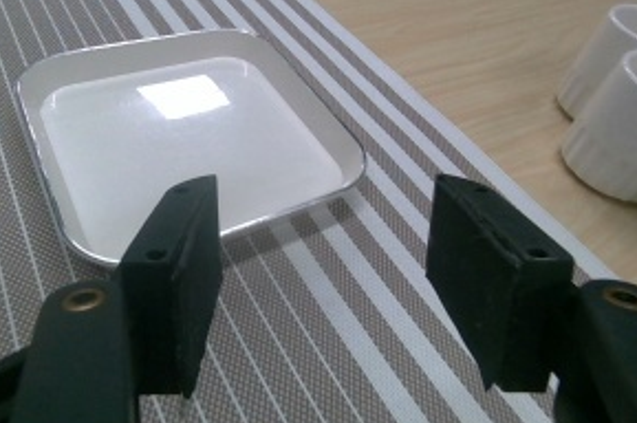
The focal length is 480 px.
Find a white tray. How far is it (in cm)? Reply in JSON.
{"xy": [157, 111], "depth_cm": 27.6}
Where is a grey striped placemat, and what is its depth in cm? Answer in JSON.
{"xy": [340, 366], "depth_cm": 19.0}
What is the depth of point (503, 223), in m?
0.080
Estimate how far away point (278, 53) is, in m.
0.301
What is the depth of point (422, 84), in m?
0.337
